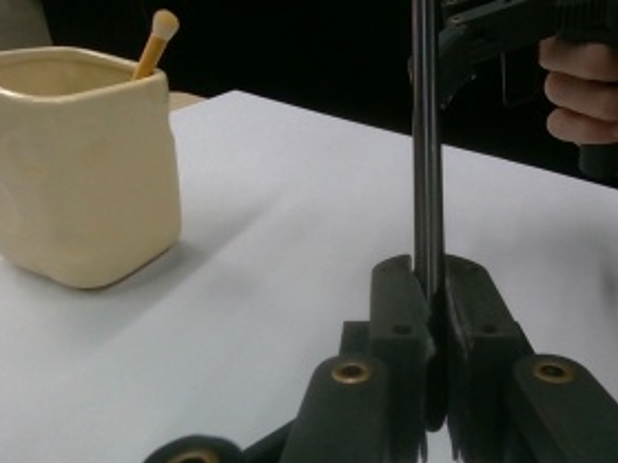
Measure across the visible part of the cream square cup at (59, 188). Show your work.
True size ≈ 13.5 cm
Endpoints: (44, 47), (70, 284)
Size in pixels = √((70 - 44)² + (284 - 47)²) = 238 px
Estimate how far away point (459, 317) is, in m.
0.085
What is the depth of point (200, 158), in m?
0.437
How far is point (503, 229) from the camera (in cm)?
40.4
